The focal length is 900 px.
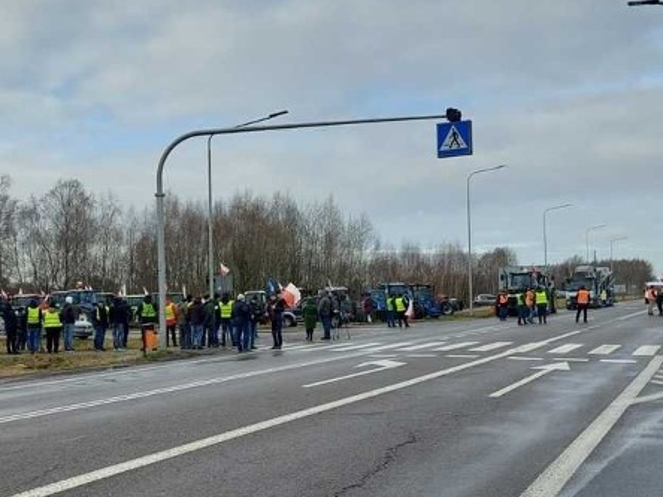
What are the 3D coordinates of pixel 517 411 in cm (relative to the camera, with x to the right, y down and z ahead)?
(243, 215, 1206)

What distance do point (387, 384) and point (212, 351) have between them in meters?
13.5

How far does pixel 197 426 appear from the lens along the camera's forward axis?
1073 centimetres

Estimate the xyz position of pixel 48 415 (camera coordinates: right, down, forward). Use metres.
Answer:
(-3.86, 2.29, 12.04)

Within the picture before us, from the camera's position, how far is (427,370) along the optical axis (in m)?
18.0

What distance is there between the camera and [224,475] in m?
7.85

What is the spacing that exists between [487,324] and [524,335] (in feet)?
43.6

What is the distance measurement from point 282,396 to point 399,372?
14.3 ft

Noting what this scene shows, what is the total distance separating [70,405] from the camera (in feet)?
43.6

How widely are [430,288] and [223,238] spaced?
72.1 feet

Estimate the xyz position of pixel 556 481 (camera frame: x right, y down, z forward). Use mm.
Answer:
(1883, 1968, 7726)

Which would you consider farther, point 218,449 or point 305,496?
point 218,449

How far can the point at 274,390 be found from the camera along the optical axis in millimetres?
14822

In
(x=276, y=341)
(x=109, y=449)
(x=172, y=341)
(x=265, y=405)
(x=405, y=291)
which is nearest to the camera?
(x=109, y=449)

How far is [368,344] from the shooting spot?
96.6 feet

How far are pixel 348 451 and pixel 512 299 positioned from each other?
4336 cm

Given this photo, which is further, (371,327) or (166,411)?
(371,327)

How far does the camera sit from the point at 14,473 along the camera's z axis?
7.94 metres

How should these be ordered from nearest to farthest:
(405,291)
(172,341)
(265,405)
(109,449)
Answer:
(109,449)
(265,405)
(172,341)
(405,291)

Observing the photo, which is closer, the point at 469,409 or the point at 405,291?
the point at 469,409

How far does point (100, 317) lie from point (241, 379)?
13565mm

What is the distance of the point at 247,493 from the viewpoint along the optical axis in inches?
283

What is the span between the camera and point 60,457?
8.71m
